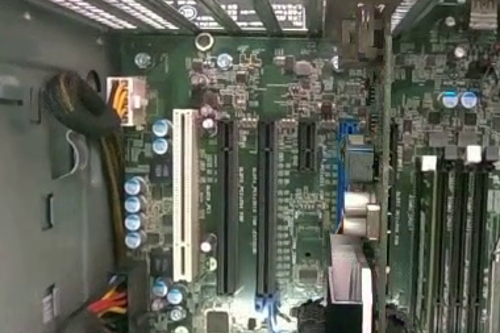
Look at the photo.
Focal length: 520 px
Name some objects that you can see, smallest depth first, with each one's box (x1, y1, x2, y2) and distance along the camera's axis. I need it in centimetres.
- white PCI slot: [172, 109, 200, 282], 25.6 cm
- blue silver capacitor: [439, 91, 459, 109], 25.7 cm
- blue silver capacitor: [459, 91, 479, 109], 25.7 cm
- black RAM slot: [297, 120, 317, 172], 25.8 cm
- blue silver capacitor: [151, 118, 172, 138], 25.9 cm
- blue silver capacitor: [151, 138, 170, 155], 25.9 cm
- black PCIe slot: [216, 120, 239, 295], 26.0 cm
- blue silver capacitor: [124, 176, 147, 196], 26.0 cm
- blue silver capacitor: [124, 213, 146, 232], 26.1 cm
- blue silver capacitor: [125, 232, 146, 250], 26.2 cm
- black RAM slot: [255, 121, 278, 297], 26.2 cm
- blue silver capacitor: [151, 278, 170, 299], 26.4 cm

